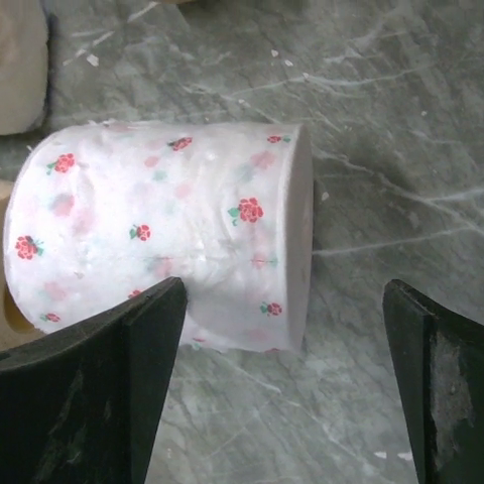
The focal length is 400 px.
### If you scatter-plot the objects' pixel coordinates on matplotlib's default y-up axes without inverting them, which of the tan roll at x=0, y=328 or the white paper towel roll at x=121, y=207 is plotted higher?
The tan roll

### Suppose the picture is rotated 360 degrees. Which side of the gripper would the tan roll at x=0, y=328 then be on, right or left?
Left

### In a swap of the tan roll at x=0, y=328 and the white paper towel roll at x=121, y=207, is the tan roll at x=0, y=328's trip across the image toward the left or right?
Right

### In a coordinate system for this image where y increases upward, would the tan roll at x=0, y=328 get a higher y value than the white paper towel roll at x=121, y=207?
No

